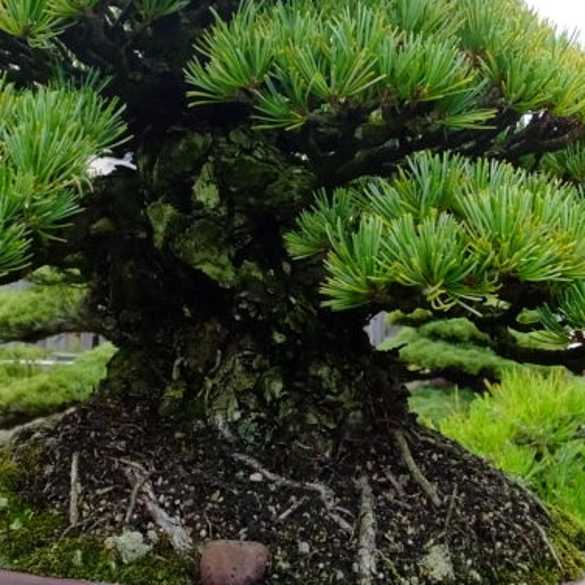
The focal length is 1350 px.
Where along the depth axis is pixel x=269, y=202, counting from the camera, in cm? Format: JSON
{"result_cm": 104.2}
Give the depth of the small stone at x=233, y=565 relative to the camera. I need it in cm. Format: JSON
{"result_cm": 91.3}
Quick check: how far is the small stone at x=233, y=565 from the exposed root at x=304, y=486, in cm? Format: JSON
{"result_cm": 12.1}
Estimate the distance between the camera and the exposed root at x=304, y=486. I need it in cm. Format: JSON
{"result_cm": 101.4}
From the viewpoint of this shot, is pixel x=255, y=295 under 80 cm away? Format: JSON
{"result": false}
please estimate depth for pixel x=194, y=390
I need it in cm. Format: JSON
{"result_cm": 111.4}
